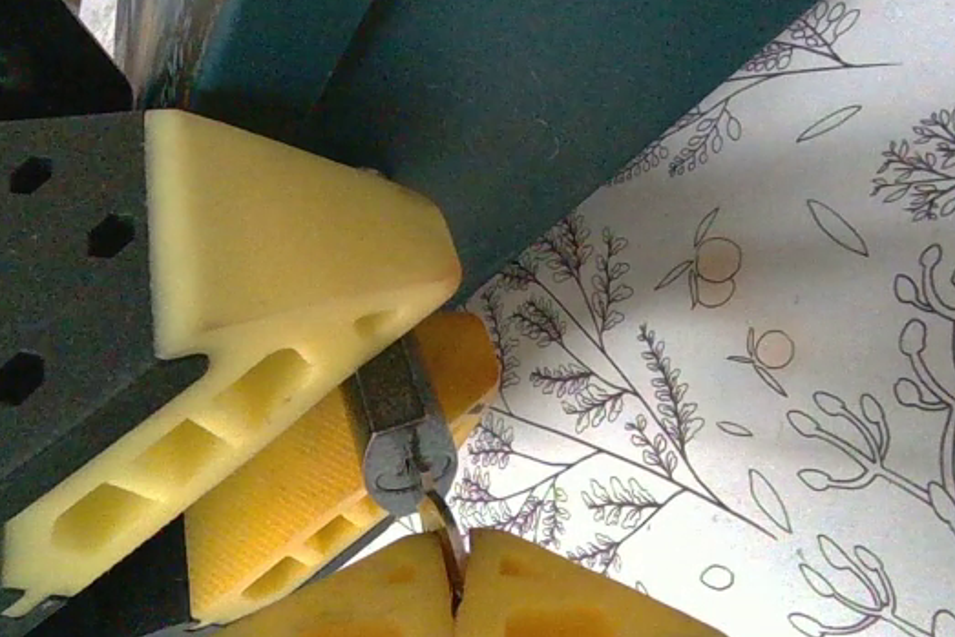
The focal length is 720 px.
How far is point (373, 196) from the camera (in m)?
0.09
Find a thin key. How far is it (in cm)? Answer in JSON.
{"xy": [451, 552], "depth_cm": 8.3}
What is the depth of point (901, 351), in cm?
10.9
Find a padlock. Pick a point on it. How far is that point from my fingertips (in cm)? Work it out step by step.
Where the fingertips would meet: at (452, 572), depth ≈ 9.3 cm
Padlock: at (406, 438), depth ≈ 9.1 cm
Ahead = object depth - fingertip depth = 9.1 - 9.3 = -0.2 cm
Right of the fingertips ≈ -0.6 cm
Down from the fingertips ≈ -1.8 cm
Straight-line distance = √(ahead² + right² + down²) = √((-0.2)² + (-0.6)² + (-1.8)²) = 1.9 cm
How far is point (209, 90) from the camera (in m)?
0.09
